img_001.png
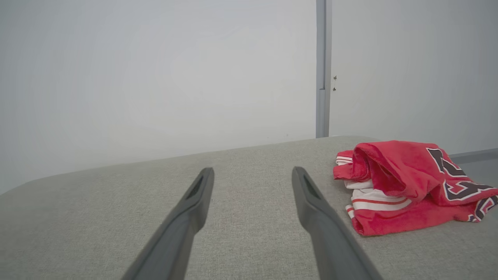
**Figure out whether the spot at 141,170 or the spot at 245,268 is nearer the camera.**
spot at 245,268

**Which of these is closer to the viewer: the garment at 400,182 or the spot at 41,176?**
garment at 400,182

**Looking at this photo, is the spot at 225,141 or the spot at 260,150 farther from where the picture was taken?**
spot at 225,141

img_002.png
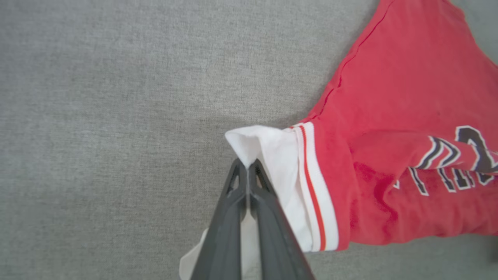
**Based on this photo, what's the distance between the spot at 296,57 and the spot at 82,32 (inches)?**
6.3

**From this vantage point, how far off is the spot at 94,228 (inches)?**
4.5

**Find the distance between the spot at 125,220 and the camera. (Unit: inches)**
4.7

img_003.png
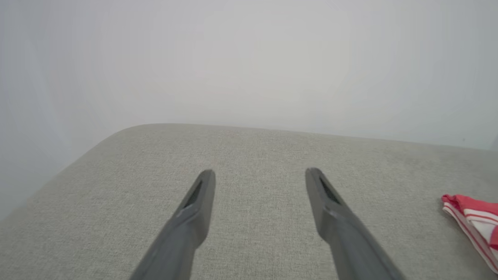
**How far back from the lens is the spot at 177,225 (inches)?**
2.7

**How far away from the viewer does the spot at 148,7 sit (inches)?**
21.6

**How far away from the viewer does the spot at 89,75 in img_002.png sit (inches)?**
4.9

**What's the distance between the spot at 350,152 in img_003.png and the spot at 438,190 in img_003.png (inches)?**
5.5

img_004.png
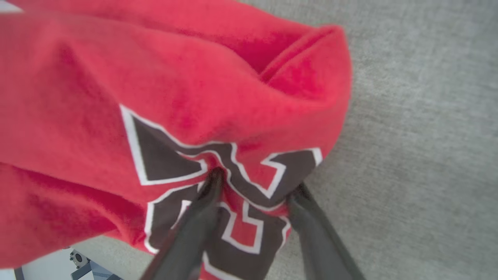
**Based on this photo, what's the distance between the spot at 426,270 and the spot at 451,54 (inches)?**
3.8

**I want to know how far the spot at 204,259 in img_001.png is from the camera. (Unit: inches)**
9.1

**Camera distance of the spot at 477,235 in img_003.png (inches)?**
8.3

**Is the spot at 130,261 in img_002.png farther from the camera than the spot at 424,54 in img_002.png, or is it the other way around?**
spot at 424,54 in img_002.png

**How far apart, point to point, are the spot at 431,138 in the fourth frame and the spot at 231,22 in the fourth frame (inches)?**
3.8

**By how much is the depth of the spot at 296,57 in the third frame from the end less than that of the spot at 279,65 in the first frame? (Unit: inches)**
17.5

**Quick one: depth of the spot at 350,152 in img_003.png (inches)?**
15.4

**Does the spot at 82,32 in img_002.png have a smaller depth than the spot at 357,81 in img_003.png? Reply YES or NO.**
YES

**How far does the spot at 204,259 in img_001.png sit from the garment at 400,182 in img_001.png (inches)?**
9.9

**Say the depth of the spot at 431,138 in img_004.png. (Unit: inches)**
2.9

